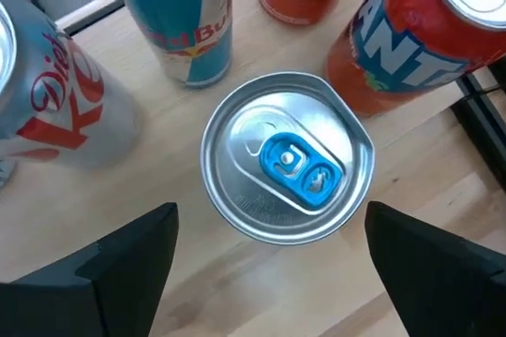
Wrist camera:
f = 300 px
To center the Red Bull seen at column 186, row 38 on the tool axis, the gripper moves 4cm to the left and 6cm up.
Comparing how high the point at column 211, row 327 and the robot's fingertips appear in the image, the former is lower.
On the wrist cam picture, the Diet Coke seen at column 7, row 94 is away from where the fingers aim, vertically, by 4cm up.
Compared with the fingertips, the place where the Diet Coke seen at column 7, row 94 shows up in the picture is higher.
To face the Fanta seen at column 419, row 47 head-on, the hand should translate 6cm to the right and 6cm up.
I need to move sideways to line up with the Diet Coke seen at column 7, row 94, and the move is 9cm to the left.
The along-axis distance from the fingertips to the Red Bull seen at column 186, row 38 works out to 6cm.
